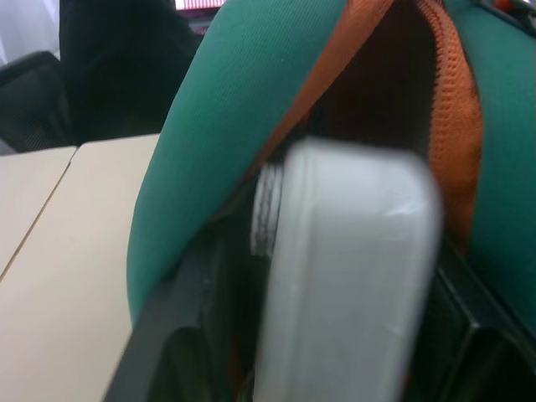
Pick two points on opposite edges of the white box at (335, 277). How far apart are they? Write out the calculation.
Actual span ≈ 2.9 cm
Edge pixels: (270, 268), (427, 291)
Apparent span = √((427 − 270)² + (291 − 268)²) = 159 px
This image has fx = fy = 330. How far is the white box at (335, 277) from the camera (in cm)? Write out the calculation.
Depth = focal length × actual span / apparent span = 330 × 2.9 / 159 = 6.0 cm
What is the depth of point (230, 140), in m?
0.07
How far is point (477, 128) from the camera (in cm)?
6.5
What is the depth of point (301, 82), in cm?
6.6
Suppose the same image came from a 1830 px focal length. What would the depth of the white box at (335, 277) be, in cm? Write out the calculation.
Depth = focal length × actual span / apparent span = 1830 × 2.9 / 159 = 33.4 cm
